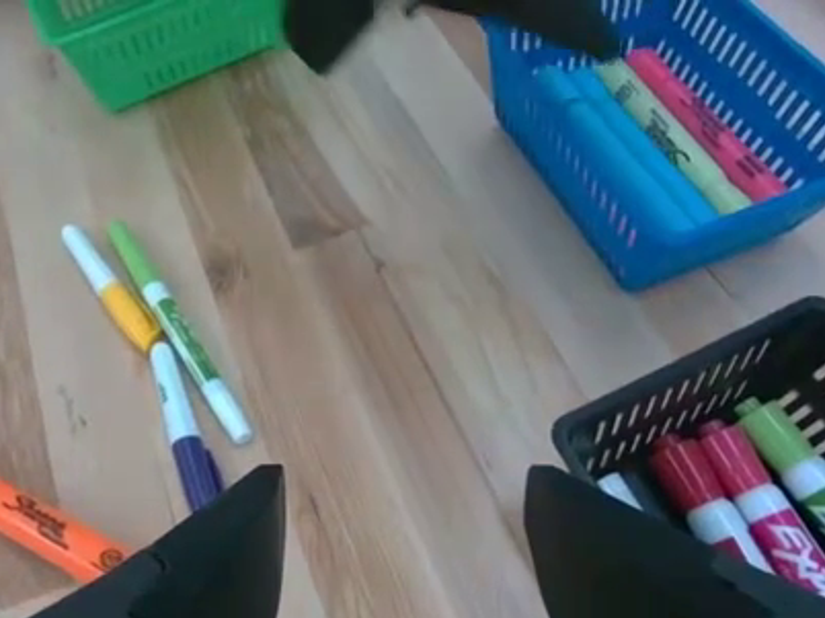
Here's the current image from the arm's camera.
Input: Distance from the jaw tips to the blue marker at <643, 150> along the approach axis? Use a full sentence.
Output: Only counting the approach direction, the blue marker at <643, 150> is forward of the fingertip plane by 23 centimetres.
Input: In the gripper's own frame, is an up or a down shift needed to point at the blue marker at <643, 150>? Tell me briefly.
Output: It's up.
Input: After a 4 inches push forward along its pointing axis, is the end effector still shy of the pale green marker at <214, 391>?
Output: Yes.
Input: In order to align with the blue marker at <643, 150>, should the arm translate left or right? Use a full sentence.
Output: From the hand's current position, the blue marker at <643, 150> is to the right.
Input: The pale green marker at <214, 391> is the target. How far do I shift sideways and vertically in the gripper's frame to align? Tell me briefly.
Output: Move 6 centimetres left and 5 centimetres down.
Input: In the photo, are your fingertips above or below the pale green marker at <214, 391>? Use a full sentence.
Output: In the photo, the fingertips are below the pale green marker at <214, 391>.
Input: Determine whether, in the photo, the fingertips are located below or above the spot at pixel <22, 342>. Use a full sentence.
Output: The fingertips appear below the spot at pixel <22, 342> in the photo.
